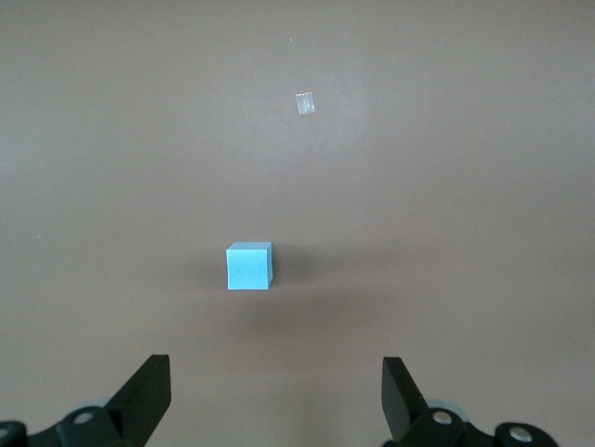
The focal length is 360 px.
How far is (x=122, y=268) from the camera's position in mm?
587

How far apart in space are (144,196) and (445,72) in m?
0.49

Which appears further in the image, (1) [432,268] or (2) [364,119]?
(1) [432,268]

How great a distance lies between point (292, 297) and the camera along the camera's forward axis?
0.59 m

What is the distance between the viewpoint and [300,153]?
0.55m

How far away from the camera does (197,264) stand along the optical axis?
0.58m

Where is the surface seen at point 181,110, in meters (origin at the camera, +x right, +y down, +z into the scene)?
(-0.179, -0.177, 0.543)

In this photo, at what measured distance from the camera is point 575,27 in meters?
0.52

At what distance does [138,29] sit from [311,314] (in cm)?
50.9

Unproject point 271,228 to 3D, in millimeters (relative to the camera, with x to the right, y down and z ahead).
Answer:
(-45, 2, 572)

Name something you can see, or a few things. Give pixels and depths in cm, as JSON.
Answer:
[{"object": "blue block", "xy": [249, 266], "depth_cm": 53.4}, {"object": "brown table", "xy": [483, 186], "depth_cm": 55.6}, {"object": "small pale scrap", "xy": [304, 104], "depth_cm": 53.9}]

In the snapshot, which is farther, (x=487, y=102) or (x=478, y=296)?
(x=478, y=296)

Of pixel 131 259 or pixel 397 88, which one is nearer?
pixel 397 88

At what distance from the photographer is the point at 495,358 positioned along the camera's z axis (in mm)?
603

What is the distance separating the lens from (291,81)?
1.750 ft

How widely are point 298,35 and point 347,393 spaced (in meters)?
0.58

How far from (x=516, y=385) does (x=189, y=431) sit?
0.58 metres

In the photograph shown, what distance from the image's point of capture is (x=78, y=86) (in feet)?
1.77
